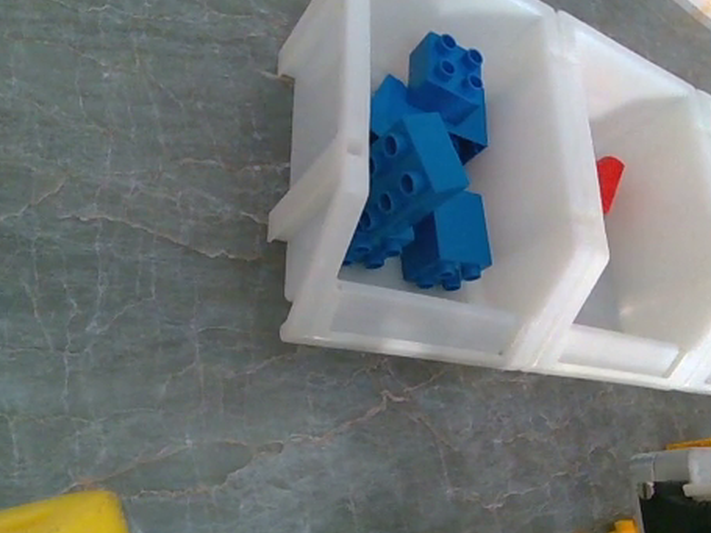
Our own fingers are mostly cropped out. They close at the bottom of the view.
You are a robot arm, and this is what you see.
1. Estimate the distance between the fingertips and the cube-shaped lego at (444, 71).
My estimate: 237 millimeters.
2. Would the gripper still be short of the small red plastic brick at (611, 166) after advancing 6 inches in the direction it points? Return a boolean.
True
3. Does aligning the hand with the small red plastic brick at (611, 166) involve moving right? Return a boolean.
True
